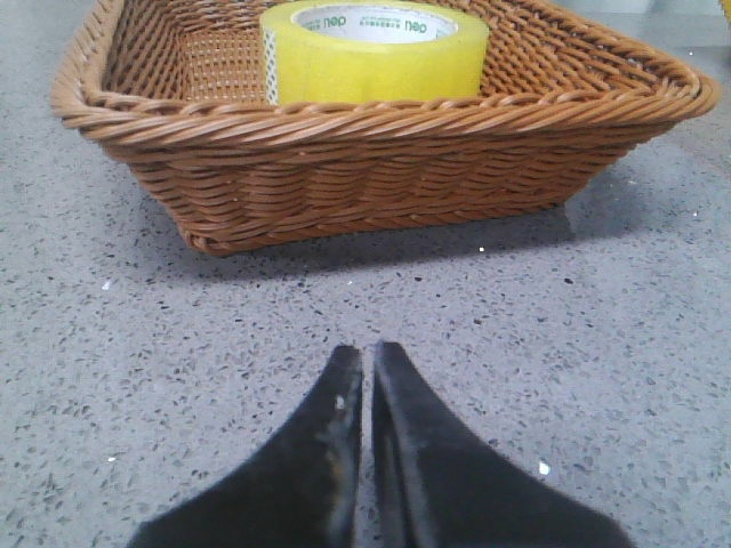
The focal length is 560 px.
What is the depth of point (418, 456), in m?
0.070
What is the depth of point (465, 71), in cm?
25.1
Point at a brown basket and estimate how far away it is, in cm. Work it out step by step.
Position in the image: (377, 171)
Edge pixels: (70, 127), (671, 127)
Size in pixels = 671 − 70 = 601 px
True size ≈ 19.9 cm
Depth = focal length × true size / size in pixels = 560 × 19.9 / 601 = 18.5 cm
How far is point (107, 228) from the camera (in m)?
0.229
